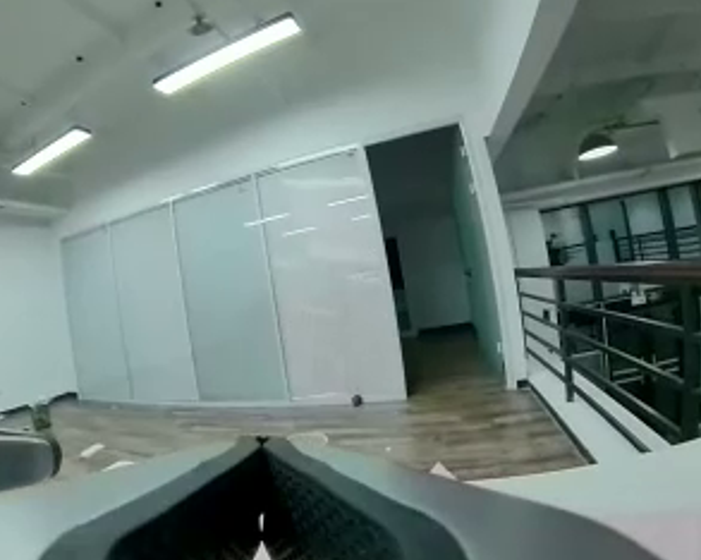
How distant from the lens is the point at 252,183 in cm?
351.4

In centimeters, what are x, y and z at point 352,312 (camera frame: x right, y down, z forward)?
(2.6, 30.4, 337.7)

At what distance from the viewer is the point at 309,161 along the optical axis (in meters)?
3.41

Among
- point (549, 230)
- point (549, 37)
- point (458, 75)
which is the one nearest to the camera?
point (549, 37)

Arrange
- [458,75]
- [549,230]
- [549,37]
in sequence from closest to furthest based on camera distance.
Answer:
[549,37], [458,75], [549,230]

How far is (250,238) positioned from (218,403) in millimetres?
1847

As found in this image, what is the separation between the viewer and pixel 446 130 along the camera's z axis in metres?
3.23

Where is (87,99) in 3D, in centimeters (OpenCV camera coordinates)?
(-284.9, -206.6, 300.9)

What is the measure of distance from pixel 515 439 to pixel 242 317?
8.683 feet

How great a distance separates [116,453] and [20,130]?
389.2 centimetres

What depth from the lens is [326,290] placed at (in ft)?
11.20

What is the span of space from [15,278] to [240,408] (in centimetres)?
352.7

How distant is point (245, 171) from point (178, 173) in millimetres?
885

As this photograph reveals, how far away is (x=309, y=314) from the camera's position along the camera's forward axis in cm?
344.5

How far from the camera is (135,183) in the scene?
12.344ft

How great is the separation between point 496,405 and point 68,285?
17.645 feet

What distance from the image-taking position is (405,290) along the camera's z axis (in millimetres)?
6196

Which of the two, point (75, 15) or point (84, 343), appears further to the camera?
point (84, 343)

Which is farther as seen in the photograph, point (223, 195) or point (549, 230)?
point (549, 230)

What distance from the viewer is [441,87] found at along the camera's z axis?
3.08 meters

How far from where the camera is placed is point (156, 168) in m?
3.70

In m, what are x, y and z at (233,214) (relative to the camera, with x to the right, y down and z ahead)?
(-1.215, -0.698, 3.563)

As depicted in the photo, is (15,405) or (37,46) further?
(15,405)
